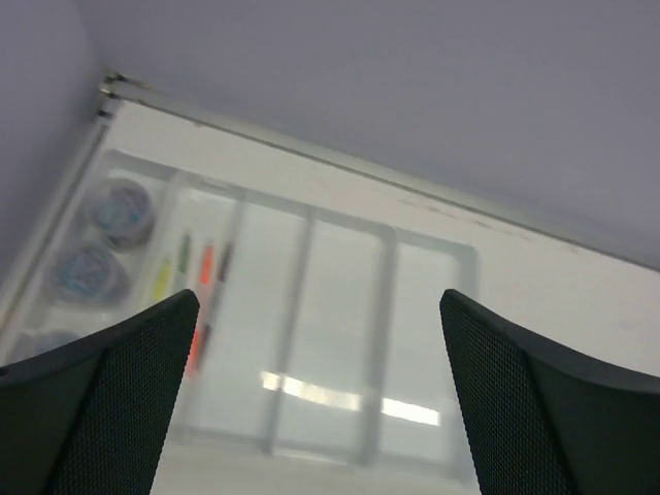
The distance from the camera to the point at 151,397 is 10.4 cm.
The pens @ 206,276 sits 43.5 cm from the camera.
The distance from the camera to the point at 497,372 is 9.6 cm.
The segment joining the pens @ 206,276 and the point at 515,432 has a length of 39.1 cm.
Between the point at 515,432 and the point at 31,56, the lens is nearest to the point at 515,432.
